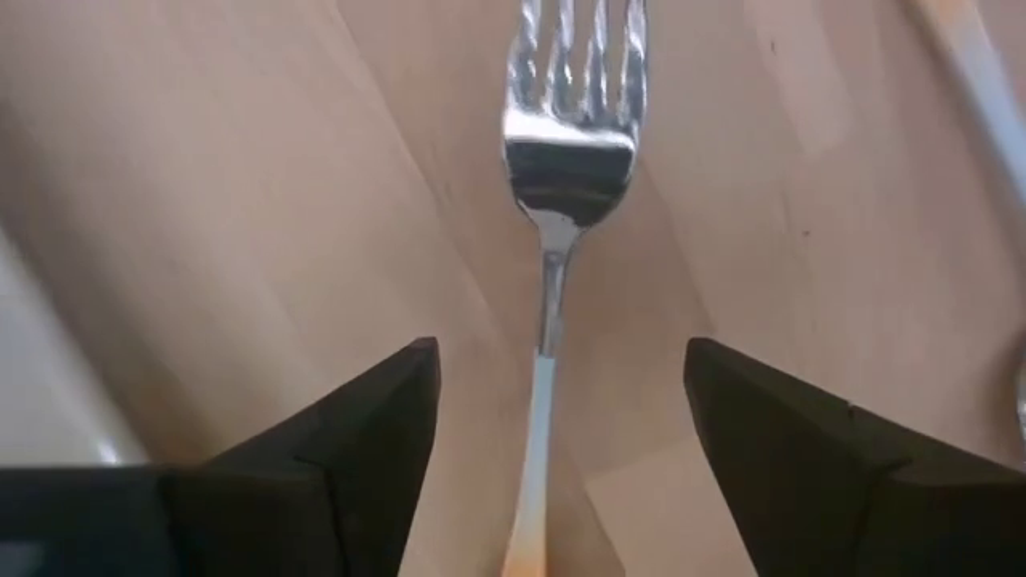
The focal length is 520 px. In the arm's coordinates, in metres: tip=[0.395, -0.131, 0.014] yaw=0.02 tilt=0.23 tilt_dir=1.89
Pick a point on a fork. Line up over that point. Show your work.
Fork: pixel (568, 138)
Where the gripper would land: (557, 349)
Offset right in the image ≈ 0.001 m
Offset up in the image ≈ 0.049 m
Image right, in the arm's axes = (cos(yaw), sin(yaw)) = (cos(0.02), sin(0.02)) = (1.000, 0.020)
Image up, in the arm's axes = (-sin(yaw), cos(yaw)) = (-0.020, 1.000)
Move = offset right × image right + offset up × image up = 0.001 × (1.000, 0.020) + 0.049 × (-0.020, 1.000) = (0.000, 0.049) m
Target = tip + move = (0.395, -0.131) + (0.000, 0.049) = (0.395, -0.082) m
Length of the move = √(0.000² + 0.049²) = 0.049 m
Lined up before moving (within 0.02 m)? 0.049 ≥ 0.02, so no
